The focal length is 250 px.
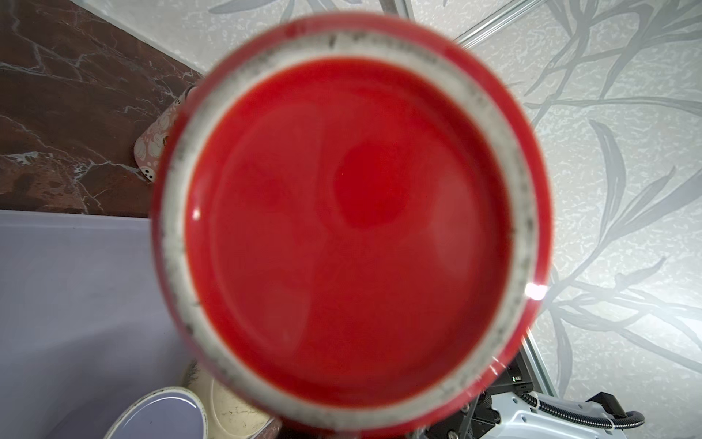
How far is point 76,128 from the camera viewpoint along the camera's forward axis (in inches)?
10.74

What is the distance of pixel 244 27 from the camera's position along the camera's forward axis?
0.466 metres

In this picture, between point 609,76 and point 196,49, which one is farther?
point 609,76

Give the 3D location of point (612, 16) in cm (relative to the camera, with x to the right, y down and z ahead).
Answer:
(61.7, -44.3, 57.8)

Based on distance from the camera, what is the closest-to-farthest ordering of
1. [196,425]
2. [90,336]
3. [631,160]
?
1. [196,425]
2. [90,336]
3. [631,160]

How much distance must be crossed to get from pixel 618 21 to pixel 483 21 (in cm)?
29.0

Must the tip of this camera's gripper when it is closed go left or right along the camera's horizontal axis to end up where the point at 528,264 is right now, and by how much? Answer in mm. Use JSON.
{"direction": "right", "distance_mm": 42}

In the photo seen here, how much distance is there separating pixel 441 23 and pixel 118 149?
2.349 ft

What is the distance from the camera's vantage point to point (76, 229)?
0.242 metres

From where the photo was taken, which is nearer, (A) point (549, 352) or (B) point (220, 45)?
(B) point (220, 45)

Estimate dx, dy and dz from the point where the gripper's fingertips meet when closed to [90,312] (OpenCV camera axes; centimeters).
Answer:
(-24.3, 3.1, 13.7)

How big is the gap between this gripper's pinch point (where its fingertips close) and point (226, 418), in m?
0.216

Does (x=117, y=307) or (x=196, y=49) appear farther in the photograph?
(x=196, y=49)

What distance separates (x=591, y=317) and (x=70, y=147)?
983mm

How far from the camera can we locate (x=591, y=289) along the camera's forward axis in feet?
1.938

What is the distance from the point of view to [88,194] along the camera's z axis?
0.262m

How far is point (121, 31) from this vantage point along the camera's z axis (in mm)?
362

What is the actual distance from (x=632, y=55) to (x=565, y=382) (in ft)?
2.432

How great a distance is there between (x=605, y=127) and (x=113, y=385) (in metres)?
0.962

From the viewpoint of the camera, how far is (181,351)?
11.15 inches

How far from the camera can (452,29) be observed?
0.653 m

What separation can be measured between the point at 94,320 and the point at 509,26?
97.8cm

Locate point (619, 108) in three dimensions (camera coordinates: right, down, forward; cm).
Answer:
(62.8, -24.1, 57.3)

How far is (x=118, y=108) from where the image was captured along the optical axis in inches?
12.56

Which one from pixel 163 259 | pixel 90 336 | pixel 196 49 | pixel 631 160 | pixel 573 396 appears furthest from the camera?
pixel 573 396

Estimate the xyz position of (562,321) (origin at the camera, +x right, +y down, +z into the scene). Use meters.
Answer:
(0.529, 0.239, 0.612)

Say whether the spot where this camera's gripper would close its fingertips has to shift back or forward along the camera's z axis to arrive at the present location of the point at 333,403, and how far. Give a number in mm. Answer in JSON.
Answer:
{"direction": "back", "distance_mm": 35}
